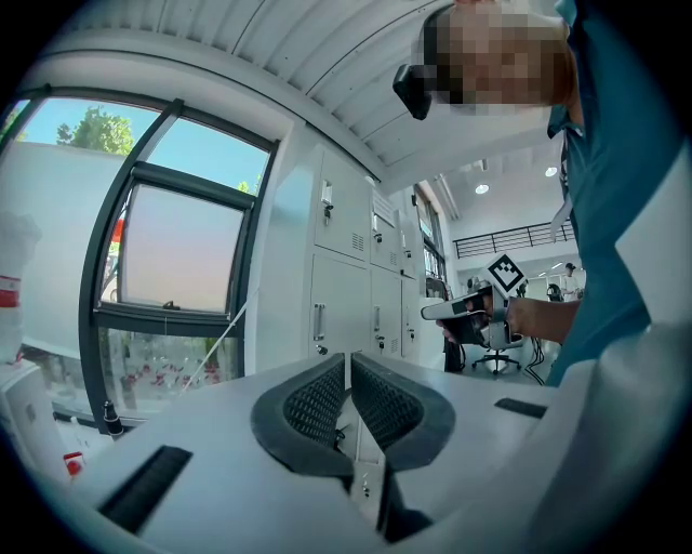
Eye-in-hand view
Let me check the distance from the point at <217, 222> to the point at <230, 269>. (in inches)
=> 14.0 in
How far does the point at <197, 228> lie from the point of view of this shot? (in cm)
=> 85.9 cm
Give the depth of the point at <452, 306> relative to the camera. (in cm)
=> 25.1 cm
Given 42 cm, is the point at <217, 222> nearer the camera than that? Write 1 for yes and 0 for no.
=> 0
